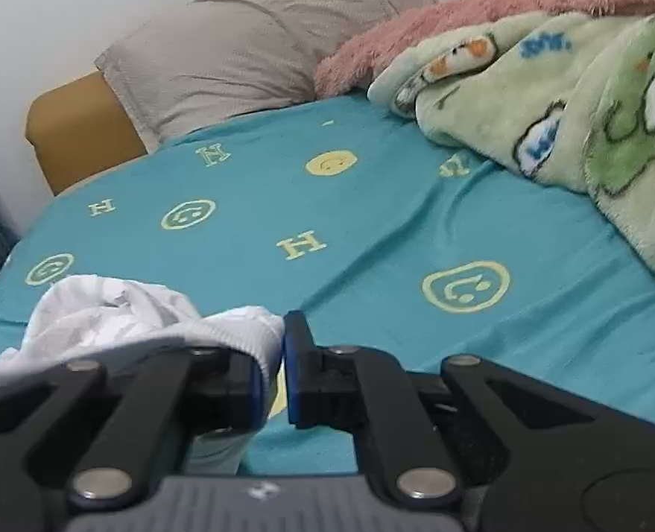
Work out whether point x=176, y=137 or point x=536, y=210 is the more distant one.
Point x=176, y=137

Work out whether point x=413, y=305 or point x=451, y=200 is the more distant one.
Point x=451, y=200

Work out whether point x=643, y=256 or point x=393, y=6 is the more distant one.
Point x=393, y=6

